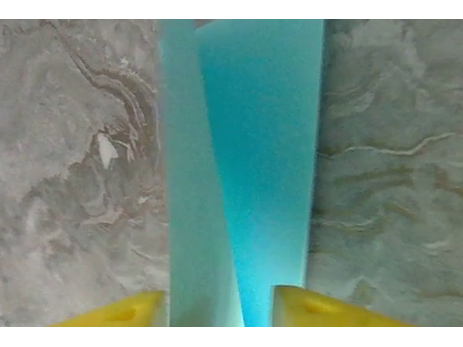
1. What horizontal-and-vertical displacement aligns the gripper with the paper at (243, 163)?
7 millimetres to the right and 9 millimetres up
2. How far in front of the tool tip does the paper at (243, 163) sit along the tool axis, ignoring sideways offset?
47 millimetres
